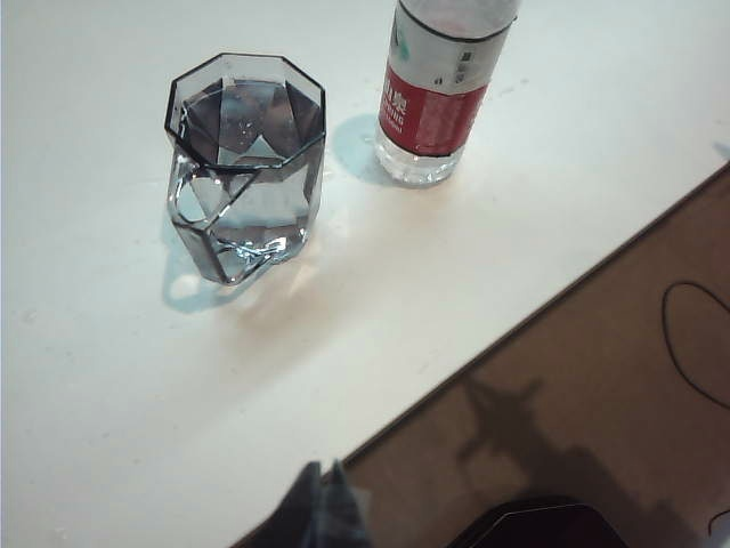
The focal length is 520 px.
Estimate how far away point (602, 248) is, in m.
0.37
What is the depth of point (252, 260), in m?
0.31
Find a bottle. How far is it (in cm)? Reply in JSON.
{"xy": [447, 42], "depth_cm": 27.5}
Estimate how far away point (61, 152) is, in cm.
35.5
